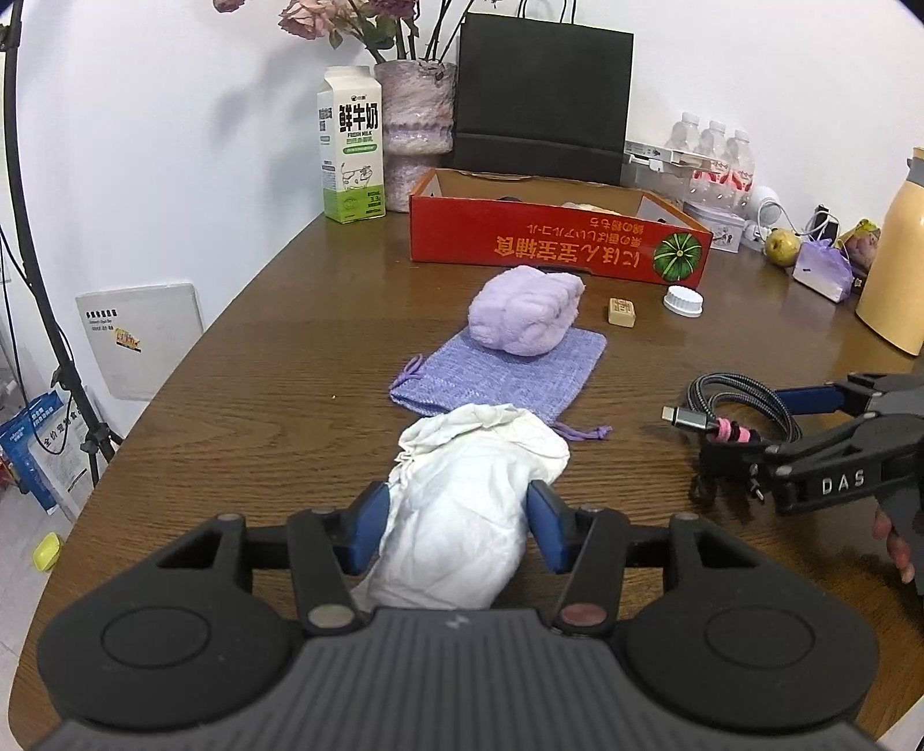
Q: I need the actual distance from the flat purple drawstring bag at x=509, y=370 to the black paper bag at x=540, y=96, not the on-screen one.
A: 0.482 meters
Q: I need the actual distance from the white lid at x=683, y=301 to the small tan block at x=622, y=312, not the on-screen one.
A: 0.085 meters
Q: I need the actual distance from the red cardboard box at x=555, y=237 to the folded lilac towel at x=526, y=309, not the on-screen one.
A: 0.186 meters
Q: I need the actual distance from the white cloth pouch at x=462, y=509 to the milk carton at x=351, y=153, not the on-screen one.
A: 0.539 meters
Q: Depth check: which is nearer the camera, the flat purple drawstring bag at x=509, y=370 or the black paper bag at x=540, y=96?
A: the flat purple drawstring bag
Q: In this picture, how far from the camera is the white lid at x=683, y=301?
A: 0.364 meters
